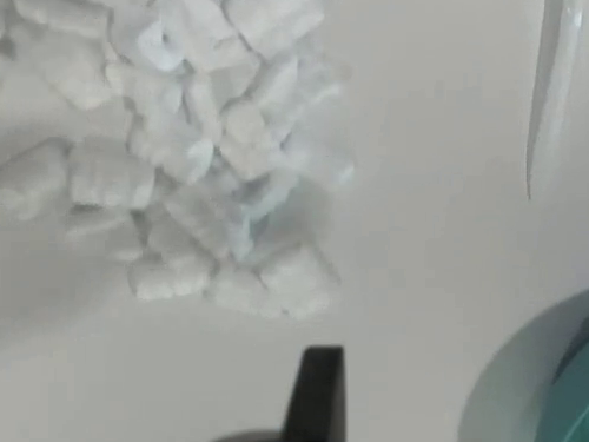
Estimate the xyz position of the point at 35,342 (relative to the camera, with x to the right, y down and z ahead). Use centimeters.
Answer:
(-11.0, 5.3, 39.0)

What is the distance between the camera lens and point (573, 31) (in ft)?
1.14

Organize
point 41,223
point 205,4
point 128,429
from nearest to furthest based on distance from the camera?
point 205,4 → point 41,223 → point 128,429

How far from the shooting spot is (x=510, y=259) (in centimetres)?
39.1

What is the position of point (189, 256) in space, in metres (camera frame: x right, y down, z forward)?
(-0.043, 0.015, 0.372)

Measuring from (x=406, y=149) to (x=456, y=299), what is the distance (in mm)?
79

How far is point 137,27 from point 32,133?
63mm

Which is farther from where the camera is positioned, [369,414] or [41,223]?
[369,414]

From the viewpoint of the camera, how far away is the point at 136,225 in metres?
0.37

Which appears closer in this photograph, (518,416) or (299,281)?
(299,281)

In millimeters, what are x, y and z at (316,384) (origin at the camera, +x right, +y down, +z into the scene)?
(4, 26, 139)

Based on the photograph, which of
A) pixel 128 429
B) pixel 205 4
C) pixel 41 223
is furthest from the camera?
pixel 128 429

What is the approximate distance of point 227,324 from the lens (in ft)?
1.29

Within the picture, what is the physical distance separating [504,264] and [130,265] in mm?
166

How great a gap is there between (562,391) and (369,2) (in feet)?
0.65

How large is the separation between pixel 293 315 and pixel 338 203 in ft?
0.19

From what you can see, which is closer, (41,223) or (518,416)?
(41,223)

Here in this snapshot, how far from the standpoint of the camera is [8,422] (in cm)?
40.3

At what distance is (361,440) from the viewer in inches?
16.69

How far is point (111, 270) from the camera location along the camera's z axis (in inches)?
14.98

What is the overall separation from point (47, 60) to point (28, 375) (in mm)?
140

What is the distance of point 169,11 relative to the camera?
0.33 meters

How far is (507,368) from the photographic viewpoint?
16.32 inches
